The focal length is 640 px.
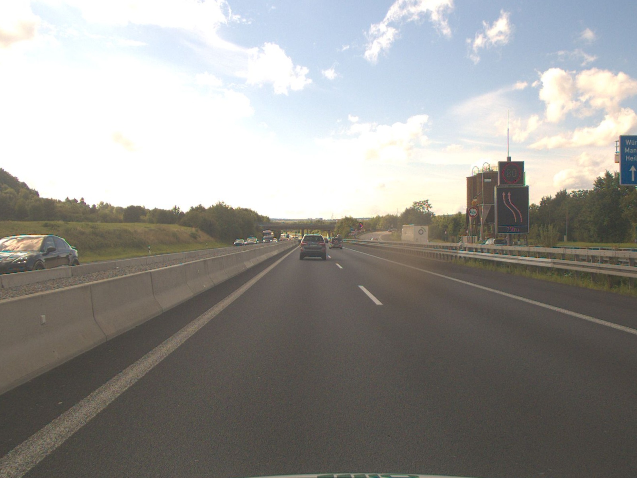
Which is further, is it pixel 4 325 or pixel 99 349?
pixel 99 349

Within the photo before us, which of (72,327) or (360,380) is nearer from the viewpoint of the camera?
(360,380)

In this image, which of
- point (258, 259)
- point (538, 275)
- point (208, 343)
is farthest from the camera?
point (258, 259)

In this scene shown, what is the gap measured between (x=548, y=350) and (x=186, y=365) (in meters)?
4.87

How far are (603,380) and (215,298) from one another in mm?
10818

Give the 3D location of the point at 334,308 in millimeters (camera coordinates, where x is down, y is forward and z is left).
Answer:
(1455, 14210, -358)

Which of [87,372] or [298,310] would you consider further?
[298,310]

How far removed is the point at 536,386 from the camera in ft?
22.0

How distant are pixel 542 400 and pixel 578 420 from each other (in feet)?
2.17

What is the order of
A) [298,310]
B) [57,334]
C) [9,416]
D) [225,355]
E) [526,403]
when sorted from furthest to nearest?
[298,310]
[225,355]
[57,334]
[526,403]
[9,416]

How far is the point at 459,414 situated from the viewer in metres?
5.60

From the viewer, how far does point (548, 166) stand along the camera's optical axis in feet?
113

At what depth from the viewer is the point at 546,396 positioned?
6.32m

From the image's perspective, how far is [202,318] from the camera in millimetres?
12034

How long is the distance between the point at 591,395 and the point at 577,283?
654 inches

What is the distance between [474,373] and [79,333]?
16.7 feet

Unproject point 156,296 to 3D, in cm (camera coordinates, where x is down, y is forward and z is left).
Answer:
(109, 1286, 322)

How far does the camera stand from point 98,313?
31.1ft

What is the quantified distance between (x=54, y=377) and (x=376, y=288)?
13.2m

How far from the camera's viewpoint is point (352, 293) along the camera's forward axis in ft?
58.2

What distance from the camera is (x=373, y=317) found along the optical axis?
40.3 feet

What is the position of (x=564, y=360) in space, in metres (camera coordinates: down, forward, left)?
(1.50, 8.29, -3.20)

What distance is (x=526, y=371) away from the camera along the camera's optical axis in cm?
743
